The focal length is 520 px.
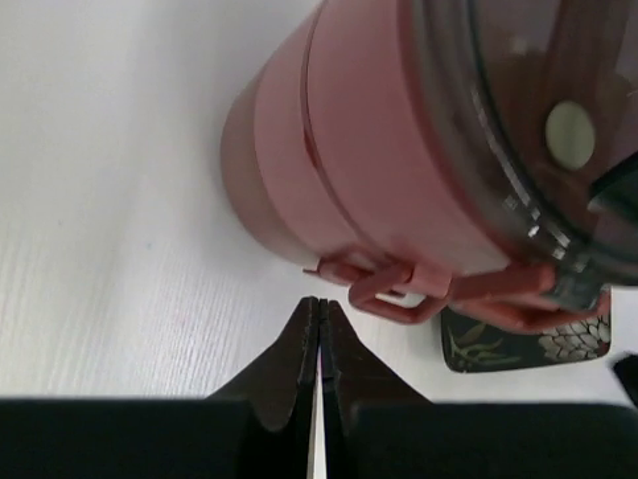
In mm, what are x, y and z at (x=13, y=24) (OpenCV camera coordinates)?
(-174, -123, 297)

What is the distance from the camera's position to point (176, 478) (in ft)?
0.10

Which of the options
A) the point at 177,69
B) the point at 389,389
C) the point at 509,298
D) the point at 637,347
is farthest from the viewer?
the point at 637,347

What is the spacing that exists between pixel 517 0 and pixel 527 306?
87 millimetres

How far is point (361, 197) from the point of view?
0.592 ft

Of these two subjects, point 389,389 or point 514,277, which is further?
point 514,277

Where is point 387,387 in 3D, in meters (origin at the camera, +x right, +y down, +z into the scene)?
(0.011, 0.024, 0.084)

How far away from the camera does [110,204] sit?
0.32m

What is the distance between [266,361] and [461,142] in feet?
0.24

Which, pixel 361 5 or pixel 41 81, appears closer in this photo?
pixel 361 5

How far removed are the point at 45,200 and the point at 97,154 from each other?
0.04 metres

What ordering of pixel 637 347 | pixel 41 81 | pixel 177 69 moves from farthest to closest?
pixel 637 347, pixel 177 69, pixel 41 81

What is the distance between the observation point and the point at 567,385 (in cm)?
46.9

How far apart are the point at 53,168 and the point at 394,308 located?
216mm

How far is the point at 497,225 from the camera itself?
0.13 meters

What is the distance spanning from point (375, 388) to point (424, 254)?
10.2 cm

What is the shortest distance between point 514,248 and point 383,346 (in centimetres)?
26.5

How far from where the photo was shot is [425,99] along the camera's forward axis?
0.424 feet

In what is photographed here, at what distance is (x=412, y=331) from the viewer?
1.315 feet

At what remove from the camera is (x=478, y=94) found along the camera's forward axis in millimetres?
122

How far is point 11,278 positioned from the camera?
0.959ft

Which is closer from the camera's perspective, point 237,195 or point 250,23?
point 237,195

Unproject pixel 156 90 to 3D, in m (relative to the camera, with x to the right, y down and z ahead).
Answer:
(-0.103, -0.094, 0.328)
